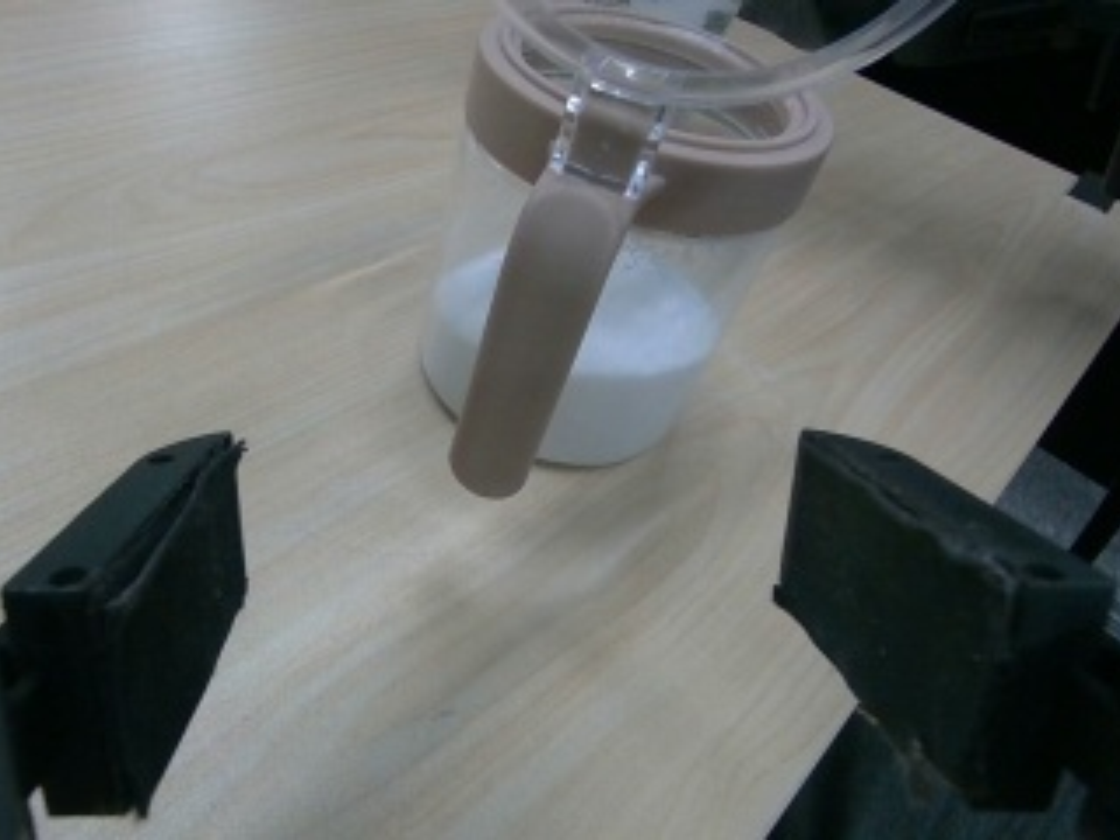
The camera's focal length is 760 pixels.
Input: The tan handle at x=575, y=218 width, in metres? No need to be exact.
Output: 0.02 metres
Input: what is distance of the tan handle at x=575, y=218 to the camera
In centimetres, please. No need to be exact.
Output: 13 centimetres
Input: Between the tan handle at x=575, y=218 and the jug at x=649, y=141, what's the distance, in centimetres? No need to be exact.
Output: 2 centimetres
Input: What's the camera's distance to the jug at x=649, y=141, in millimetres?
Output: 129 millimetres
